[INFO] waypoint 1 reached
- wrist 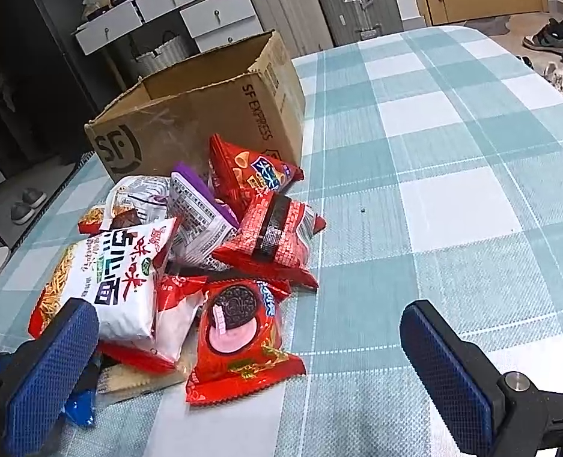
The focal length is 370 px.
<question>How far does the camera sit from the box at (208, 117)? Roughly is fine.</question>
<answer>The depth at the box at (208, 117) is 13 inches.</answer>
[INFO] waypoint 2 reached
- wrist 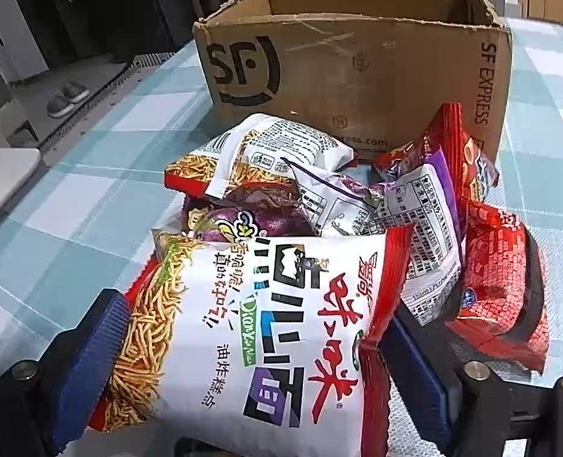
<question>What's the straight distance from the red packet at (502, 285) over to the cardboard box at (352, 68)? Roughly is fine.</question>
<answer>A string stretched from the red packet at (502, 285) to the cardboard box at (352, 68) would measure 6 inches.</answer>
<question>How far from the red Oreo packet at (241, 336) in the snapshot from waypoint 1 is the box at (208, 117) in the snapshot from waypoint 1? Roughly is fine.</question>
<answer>The distance of the box at (208, 117) in the snapshot from waypoint 1 from the red Oreo packet at (241, 336) in the snapshot from waypoint 1 is about 8 inches.</answer>
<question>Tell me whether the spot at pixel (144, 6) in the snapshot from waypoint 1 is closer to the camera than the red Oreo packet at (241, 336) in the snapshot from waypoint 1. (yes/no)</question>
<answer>no</answer>
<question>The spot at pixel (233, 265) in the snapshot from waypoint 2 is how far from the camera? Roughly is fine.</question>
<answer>The spot at pixel (233, 265) in the snapshot from waypoint 2 has a depth from the camera of 5 inches.</answer>
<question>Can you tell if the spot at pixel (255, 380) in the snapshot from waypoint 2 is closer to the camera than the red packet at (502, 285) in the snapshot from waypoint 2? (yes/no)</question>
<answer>yes</answer>
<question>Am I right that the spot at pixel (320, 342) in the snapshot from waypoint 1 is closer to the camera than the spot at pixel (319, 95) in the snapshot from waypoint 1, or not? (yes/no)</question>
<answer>yes</answer>
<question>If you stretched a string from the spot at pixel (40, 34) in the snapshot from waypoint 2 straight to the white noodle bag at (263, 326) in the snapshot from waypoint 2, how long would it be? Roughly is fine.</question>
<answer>The spot at pixel (40, 34) in the snapshot from waypoint 2 and the white noodle bag at (263, 326) in the snapshot from waypoint 2 are 141 inches apart.</answer>
